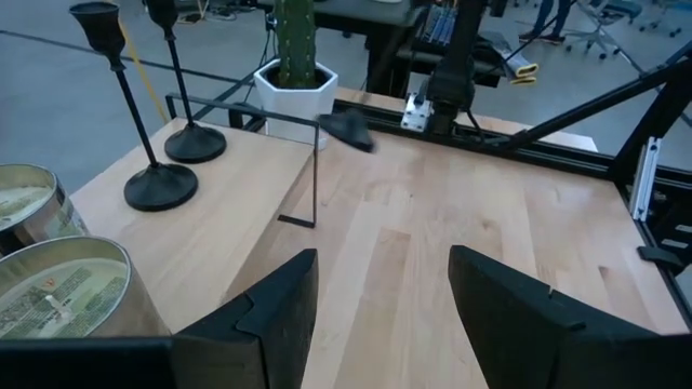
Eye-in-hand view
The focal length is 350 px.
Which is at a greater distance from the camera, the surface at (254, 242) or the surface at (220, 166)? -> surface at (220, 166)
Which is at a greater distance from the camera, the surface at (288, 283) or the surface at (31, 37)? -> surface at (31, 37)
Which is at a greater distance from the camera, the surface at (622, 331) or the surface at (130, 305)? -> surface at (130, 305)
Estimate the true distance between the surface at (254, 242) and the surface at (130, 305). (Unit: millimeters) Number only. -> 141
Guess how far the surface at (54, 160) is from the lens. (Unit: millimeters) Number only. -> 1881
